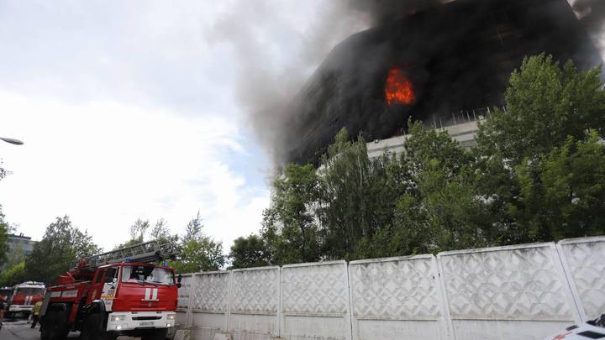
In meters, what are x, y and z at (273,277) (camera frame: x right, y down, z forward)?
(-0.90, 3.34, 8.76)

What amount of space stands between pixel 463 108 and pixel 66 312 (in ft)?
189

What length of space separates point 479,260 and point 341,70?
188 ft

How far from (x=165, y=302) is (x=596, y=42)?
64133 mm

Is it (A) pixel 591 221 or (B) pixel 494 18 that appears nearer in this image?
(A) pixel 591 221

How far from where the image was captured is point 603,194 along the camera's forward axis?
9742 millimetres

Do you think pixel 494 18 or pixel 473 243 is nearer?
pixel 473 243

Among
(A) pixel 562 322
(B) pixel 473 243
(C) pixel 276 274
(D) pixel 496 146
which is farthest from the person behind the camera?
(D) pixel 496 146

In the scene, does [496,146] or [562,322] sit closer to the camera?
[562,322]

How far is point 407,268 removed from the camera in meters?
6.70

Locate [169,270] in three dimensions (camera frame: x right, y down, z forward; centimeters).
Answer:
(-481, 364, 1020)

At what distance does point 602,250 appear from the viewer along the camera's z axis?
199 inches

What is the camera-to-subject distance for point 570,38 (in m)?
43.6

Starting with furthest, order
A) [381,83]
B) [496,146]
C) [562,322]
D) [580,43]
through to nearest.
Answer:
[381,83], [580,43], [496,146], [562,322]

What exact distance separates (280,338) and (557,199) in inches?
413

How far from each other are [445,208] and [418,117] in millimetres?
49958

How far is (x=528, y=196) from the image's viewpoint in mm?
10336

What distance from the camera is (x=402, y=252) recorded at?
44.5 ft

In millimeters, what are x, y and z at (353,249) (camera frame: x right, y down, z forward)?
(3079, 4834, 17094)

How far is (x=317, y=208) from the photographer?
20281mm

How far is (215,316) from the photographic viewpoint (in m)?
9.80

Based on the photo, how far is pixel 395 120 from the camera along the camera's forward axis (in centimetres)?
5738

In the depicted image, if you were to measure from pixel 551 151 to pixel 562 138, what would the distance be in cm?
134
